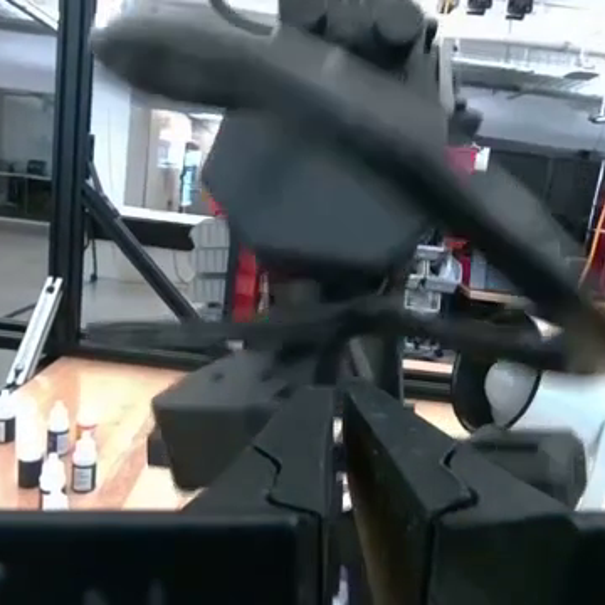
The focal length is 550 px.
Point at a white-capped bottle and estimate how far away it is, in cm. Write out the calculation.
Location: (86, 459)
Edge pixels: (84, 434), (84, 493)
Apparent size = 493 - 434 = 59 px
Physical size: about 4.8 cm
Distance from the camera = focal length * physical size / apparent size = 550 * 4.8 / 59 = 44.7 cm
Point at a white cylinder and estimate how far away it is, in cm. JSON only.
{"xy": [575, 402], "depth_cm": 40.9}
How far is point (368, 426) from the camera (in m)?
0.084
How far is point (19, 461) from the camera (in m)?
0.431
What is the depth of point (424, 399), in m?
0.737
